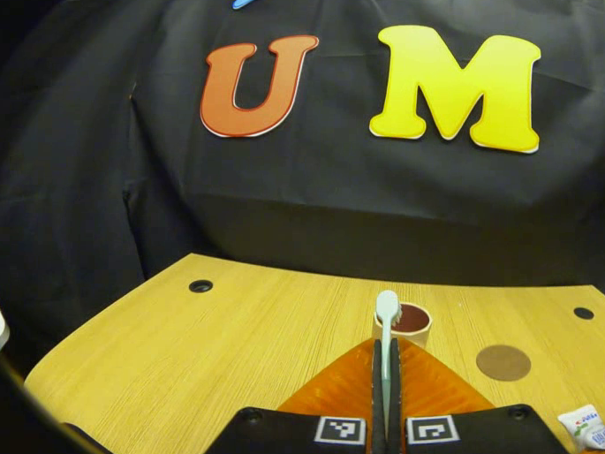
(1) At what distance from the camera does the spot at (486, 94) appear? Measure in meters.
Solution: Approx. 0.381 m
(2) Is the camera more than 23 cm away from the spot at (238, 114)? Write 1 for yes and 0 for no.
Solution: 1
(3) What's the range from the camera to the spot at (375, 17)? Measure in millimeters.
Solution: Approx. 421 mm
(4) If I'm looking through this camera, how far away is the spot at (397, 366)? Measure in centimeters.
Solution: Approx. 10.3 cm
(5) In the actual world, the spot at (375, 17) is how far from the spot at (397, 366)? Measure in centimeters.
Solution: Approx. 66.1 cm
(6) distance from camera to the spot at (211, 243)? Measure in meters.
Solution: Approx. 0.651 m
